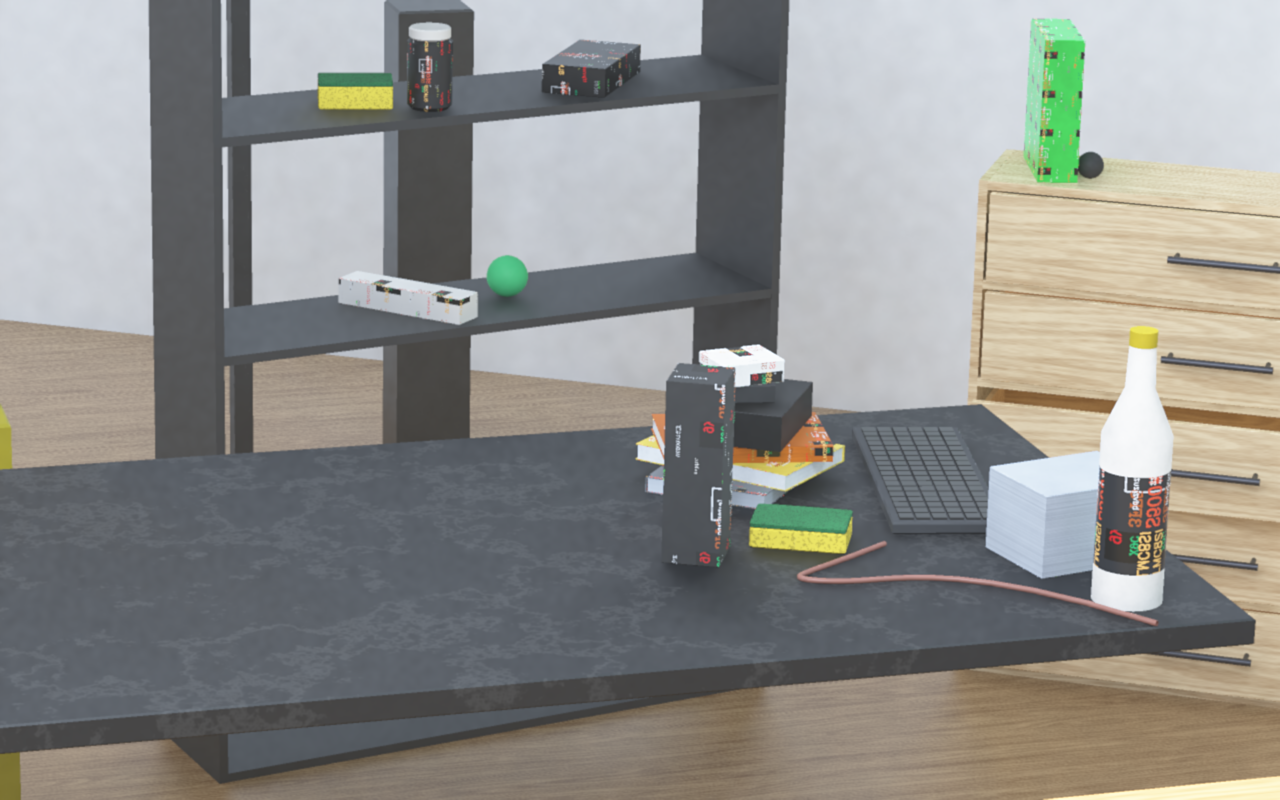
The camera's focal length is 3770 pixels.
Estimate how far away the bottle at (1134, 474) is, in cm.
408.7
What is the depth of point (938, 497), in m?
4.324
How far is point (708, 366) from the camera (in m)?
4.123
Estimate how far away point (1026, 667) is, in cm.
566.8
